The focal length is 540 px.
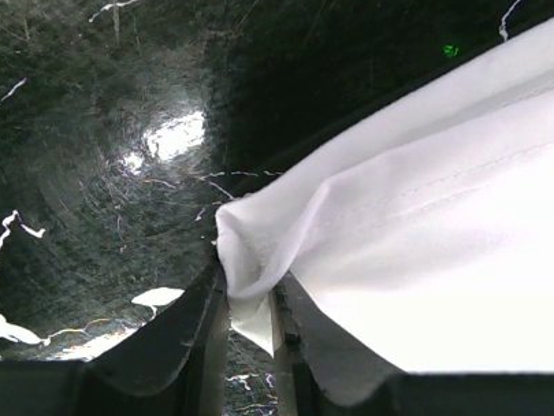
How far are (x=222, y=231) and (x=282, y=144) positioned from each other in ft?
0.097

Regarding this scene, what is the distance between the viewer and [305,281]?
0.146 metres

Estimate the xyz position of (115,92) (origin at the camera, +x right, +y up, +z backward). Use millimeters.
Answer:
(-38, 27, -125)

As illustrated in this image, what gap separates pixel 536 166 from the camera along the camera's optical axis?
12.6cm

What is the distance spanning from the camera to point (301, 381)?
0.258ft

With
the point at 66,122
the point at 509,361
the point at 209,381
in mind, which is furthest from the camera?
the point at 509,361

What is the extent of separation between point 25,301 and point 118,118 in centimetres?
7.2

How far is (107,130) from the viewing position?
131 millimetres

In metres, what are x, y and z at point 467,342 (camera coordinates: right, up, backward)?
(0.055, -0.039, -0.156)

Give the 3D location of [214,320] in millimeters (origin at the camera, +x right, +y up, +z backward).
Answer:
(-14, -25, -115)

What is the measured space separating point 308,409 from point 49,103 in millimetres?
98

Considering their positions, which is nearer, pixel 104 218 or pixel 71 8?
pixel 71 8

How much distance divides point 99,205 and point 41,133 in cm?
2.4

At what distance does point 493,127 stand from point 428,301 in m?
0.052

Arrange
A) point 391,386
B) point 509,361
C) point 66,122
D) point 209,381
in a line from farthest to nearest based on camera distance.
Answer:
point 509,361, point 66,122, point 209,381, point 391,386

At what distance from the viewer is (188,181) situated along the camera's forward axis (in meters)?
0.137

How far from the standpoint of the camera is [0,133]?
0.132 m

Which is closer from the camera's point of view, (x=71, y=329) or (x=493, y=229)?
(x=493, y=229)

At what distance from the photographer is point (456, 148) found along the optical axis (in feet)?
0.414

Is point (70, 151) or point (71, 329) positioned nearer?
point (70, 151)

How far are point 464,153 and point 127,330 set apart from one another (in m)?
0.111

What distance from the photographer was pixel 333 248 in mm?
140

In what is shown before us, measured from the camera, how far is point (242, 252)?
0.143m
